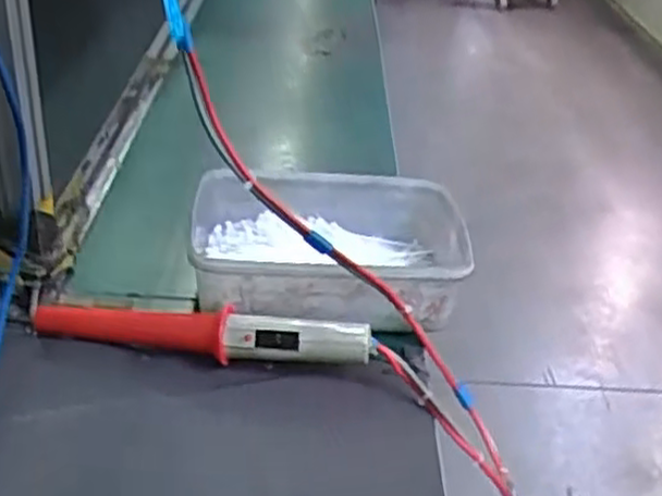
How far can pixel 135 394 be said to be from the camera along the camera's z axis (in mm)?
578

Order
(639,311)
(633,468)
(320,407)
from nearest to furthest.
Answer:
(320,407) < (633,468) < (639,311)

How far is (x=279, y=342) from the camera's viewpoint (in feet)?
1.931

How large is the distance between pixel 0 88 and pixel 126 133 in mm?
430

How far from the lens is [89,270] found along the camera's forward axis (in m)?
0.724

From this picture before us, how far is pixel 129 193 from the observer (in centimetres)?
83.4

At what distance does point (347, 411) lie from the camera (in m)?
0.580

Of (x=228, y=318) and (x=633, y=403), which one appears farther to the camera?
(x=633, y=403)

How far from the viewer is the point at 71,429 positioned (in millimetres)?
549

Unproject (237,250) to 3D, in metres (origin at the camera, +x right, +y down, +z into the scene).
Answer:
(-0.082, 0.002, 0.724)

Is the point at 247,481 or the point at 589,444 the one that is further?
the point at 589,444

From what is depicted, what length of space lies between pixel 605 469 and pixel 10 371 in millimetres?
1302

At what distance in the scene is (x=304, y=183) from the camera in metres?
0.751

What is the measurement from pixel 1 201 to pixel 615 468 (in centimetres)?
134.7

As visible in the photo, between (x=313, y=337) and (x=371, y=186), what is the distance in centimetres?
21.8

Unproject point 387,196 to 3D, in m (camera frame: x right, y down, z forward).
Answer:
(0.052, -0.048, 0.764)

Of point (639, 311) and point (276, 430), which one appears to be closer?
point (276, 430)

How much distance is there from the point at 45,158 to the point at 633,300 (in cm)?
193.2

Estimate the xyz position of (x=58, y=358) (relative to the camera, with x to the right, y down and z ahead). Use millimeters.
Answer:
(-203, 82, 612)

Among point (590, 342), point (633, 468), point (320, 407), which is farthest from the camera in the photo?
point (590, 342)

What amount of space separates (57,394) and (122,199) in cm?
29.5

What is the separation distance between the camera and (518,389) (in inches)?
68.72

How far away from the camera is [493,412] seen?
1.689 meters
